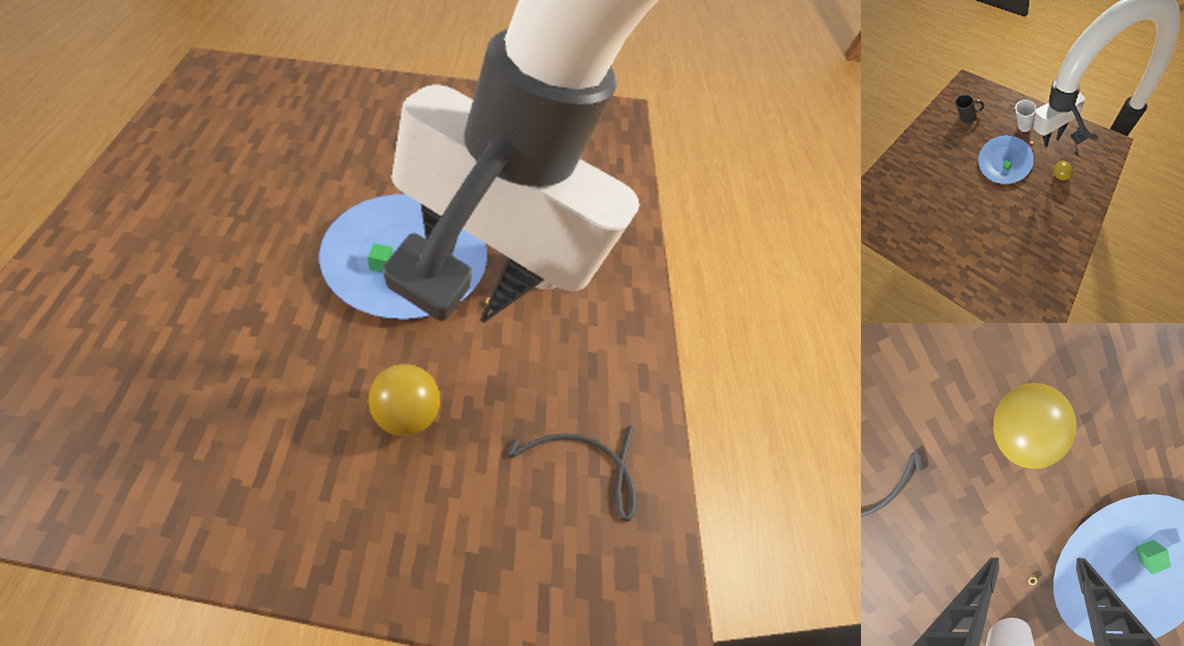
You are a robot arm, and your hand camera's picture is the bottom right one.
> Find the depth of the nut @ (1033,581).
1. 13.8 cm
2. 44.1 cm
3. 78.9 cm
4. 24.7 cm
4. 24.7 cm
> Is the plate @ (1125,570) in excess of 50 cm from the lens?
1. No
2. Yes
1. No
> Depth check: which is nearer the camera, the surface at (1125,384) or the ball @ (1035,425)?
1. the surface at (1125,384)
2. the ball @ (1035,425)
2. the ball @ (1035,425)
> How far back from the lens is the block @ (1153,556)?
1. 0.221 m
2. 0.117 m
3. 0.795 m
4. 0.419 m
1. 0.221 m
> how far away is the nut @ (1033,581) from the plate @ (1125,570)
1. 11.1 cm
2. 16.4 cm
1. 11.1 cm
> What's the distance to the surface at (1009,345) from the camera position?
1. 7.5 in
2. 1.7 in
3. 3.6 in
1. 7.5 in
